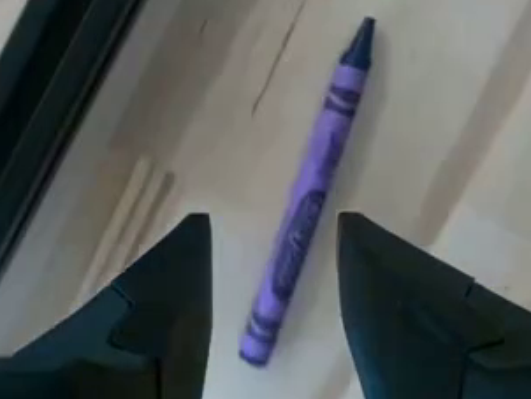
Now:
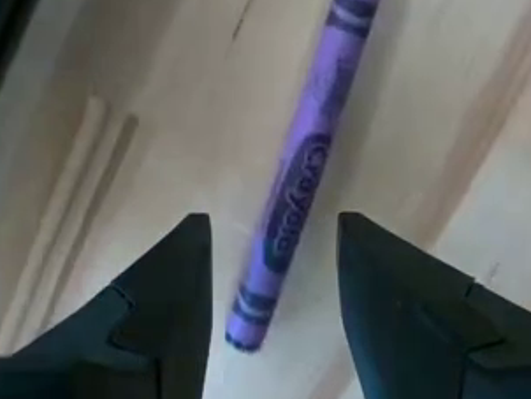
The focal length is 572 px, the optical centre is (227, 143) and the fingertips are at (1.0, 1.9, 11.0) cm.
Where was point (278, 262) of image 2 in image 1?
[283, 291]
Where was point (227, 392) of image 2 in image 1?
out of view
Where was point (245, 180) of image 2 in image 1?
[258, 224]
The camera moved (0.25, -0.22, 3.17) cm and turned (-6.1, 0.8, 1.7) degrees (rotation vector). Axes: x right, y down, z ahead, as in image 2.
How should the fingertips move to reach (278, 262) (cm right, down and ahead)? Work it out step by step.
In image 1: (283, 291)
Lens distortion: small
Corrected for the turn = (283, 291) rotated by (6.1, -0.8, -1.7) degrees = (277, 226)
Disparity in y = 226 - 262 = -36 px
Pixels from centre = 226 - 143 = 83 px
Depth = (focal length * move down - pixels from centre * move ahead) / disparity = (572 * (-0.22) - 83 * 3.17) / (-36) = (-125.84 - 263.11) / (-36) = -388.95 / (-36) = 10.8 cm
Right of the camera = (x - centre x) * depth / focal length = (278 - 227) * 10.8 / 572 = 1.0 cm
Down from the camera = (y - centre y) * depth / focal length = (262 - 143) * 10.8 / 572 = 2.2 cm
From the fingertips = (right, down, depth) - fingertips = (1.0, 2.2, 10.8) - (1.0, 1.9, 11.0) = (0.0, 0.3, -0.2) cm
Between the fingers? yes
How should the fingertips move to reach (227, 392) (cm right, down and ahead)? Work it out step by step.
In image 1: out of view, so can't triangulate
Estimated depth: about 12.5 cm
Right of the camera = (x - centre x) * depth / focal length = (227 - 227) * 12.5 / 572 = 0.0 cm
Down from the camera = (y - centre y) * depth / focal length = (392 - 143) * 12.5 / 572 = 5.4 cm
From the fingertips = (right, down, depth) - fingertips = (0.0, 5.4, 12.5) - (1.0, 1.9, 11.0) = (-1.0, 3.5, 1.5) cm
Between the fingers? no
